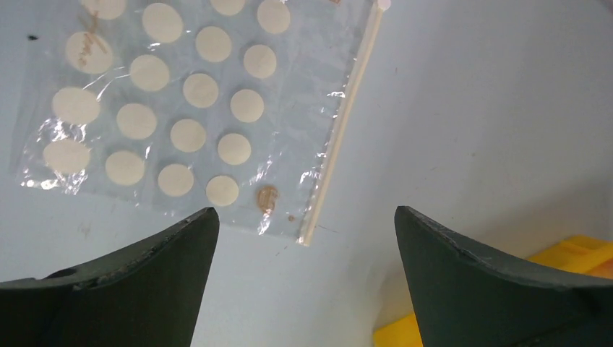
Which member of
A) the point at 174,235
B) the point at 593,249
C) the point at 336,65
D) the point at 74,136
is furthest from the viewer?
the point at 593,249

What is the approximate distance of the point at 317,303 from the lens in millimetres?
345

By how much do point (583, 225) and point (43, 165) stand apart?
0.66m

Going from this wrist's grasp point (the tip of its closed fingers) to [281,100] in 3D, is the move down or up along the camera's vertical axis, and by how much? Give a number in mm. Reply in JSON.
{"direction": "up", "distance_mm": 89}

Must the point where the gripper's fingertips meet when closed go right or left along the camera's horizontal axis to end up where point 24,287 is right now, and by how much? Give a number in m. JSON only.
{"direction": "left", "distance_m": 0.044}

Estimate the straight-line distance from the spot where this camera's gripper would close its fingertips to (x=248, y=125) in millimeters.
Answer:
165

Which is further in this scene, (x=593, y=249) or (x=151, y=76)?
(x=593, y=249)

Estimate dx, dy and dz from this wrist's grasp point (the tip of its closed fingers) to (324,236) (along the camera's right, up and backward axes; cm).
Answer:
(1.8, -4.7, -18.3)

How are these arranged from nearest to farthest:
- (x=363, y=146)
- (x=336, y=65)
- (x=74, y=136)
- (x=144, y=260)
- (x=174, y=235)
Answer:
(x=144, y=260) → (x=174, y=235) → (x=74, y=136) → (x=336, y=65) → (x=363, y=146)

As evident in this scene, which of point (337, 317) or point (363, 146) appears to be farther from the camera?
point (337, 317)

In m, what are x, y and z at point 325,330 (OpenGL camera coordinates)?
(0.019, -0.179, -0.354)

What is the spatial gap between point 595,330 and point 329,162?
0.28 meters

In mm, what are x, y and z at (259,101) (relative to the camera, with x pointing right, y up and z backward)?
(-46, 67, -290)

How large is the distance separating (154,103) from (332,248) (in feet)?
0.74

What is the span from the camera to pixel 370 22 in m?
0.31

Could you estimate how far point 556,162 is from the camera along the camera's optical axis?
417 mm

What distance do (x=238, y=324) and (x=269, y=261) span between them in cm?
7.5

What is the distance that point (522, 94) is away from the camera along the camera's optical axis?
380 millimetres

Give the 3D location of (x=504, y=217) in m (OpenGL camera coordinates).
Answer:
(0.257, -0.057, -0.405)

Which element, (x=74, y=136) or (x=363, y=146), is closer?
(x=74, y=136)

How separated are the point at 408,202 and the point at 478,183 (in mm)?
103

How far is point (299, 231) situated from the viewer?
1.061 feet

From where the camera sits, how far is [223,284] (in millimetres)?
310

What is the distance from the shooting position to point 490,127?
0.37m

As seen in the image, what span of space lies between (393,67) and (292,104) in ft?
0.38

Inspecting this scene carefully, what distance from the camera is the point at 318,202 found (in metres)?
0.32

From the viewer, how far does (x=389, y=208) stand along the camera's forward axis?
35.1 cm
